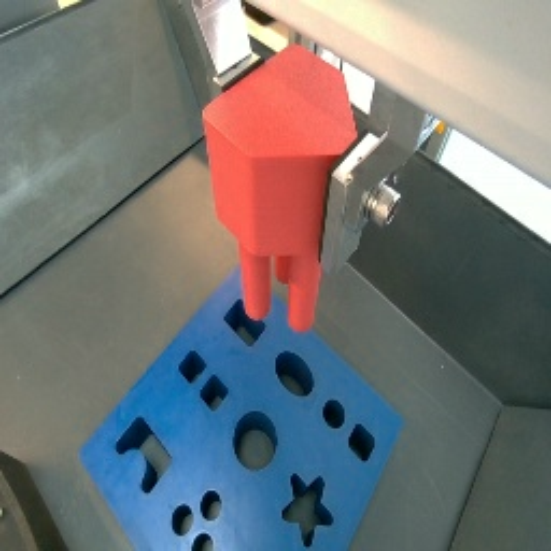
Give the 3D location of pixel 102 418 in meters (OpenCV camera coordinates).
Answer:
(-0.189, 0.122, 0.377)

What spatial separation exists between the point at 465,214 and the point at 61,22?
1.752ft

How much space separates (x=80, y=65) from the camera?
470 millimetres

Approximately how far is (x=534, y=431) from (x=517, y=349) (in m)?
0.06

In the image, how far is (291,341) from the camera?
1.233 feet

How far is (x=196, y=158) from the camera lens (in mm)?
567

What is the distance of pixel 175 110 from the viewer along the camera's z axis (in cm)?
55.7

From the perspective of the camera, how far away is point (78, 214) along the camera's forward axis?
1.591 feet

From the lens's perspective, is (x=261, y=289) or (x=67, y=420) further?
(x=67, y=420)

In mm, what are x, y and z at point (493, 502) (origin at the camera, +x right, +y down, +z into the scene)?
(221, 168, 328)

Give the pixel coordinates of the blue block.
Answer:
[237,442]

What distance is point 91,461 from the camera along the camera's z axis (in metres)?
0.31

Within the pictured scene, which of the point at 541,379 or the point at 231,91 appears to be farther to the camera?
the point at 541,379

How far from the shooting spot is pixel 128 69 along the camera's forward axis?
510mm

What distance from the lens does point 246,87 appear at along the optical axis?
0.13 metres

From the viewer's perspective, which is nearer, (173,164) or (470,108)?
(470,108)

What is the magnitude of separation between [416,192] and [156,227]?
14.03 inches

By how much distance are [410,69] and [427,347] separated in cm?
41.6
